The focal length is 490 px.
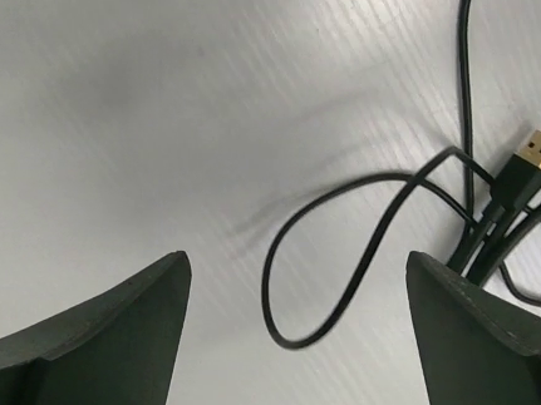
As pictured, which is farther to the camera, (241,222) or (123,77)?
(241,222)

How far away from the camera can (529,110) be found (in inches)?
7.36

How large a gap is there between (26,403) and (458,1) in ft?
0.578

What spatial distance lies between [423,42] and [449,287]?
106 mm

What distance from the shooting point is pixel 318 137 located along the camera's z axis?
19.2cm

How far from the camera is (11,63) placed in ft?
0.603

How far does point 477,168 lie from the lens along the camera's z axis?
193 mm

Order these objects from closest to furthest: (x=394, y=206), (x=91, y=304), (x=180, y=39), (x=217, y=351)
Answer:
(x=91, y=304) → (x=180, y=39) → (x=394, y=206) → (x=217, y=351)

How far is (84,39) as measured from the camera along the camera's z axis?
18.0cm

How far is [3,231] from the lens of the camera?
0.686 ft

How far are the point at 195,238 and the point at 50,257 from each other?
0.204 ft

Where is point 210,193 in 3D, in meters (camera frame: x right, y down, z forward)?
(-0.024, -0.004, 0.202)

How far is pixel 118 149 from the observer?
19.5 centimetres

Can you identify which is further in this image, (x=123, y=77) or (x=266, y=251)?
(x=266, y=251)

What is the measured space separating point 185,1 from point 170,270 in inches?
3.88

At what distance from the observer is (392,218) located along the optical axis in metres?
0.202

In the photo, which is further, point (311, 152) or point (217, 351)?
point (217, 351)

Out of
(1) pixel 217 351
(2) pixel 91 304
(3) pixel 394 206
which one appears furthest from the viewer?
(1) pixel 217 351

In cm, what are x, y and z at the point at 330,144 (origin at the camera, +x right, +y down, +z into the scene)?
(2.4, -2.3, 19.3)

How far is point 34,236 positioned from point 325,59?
139 millimetres

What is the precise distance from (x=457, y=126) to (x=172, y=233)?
4.87 inches

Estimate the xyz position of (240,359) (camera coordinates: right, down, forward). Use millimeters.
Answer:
(-14, 74, 233)

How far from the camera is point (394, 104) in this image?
18.7cm
